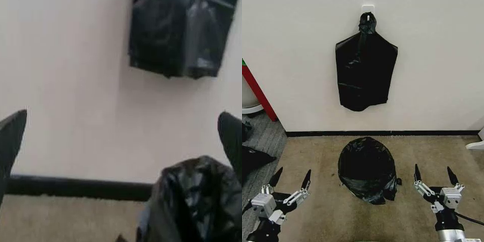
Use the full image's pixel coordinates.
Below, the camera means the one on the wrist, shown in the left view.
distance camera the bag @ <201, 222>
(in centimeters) It's roughly 46.5 cm from the lens.
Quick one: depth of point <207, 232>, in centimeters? About 46.6 cm.
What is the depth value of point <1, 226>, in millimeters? 612 mm or so.
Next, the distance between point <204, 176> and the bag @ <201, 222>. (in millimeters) Estimated: 66 mm.
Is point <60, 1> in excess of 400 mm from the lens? yes
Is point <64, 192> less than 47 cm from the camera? no
